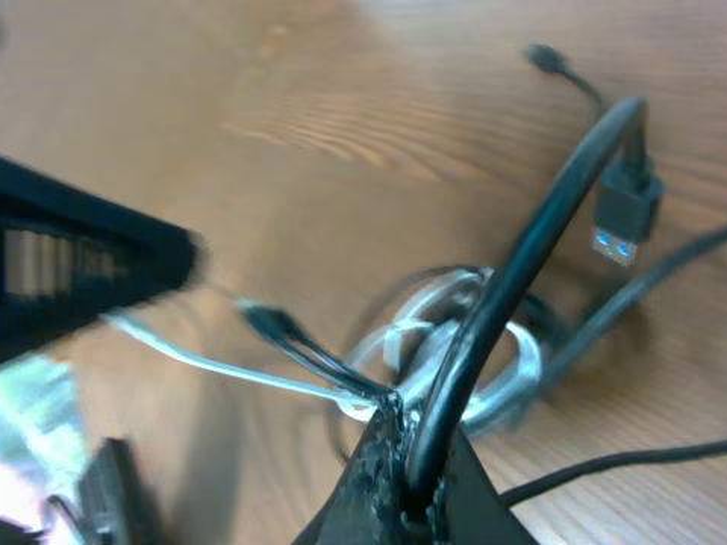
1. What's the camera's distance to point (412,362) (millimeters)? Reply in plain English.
Relative to the camera, point (412,362) sits at a depth of 319mm.
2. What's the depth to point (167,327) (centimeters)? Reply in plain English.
Relative to the camera, point (167,327) sits at a depth of 62.4cm.
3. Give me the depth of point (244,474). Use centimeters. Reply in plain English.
The camera is separated from point (244,474) by 39.8cm.
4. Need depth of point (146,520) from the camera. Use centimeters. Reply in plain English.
The distance from the camera to point (146,520) is 45.3cm.
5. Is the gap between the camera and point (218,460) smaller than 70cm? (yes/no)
yes
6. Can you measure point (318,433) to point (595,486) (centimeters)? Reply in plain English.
Going straight from point (318,433) to point (595,486) covers 19.9cm.
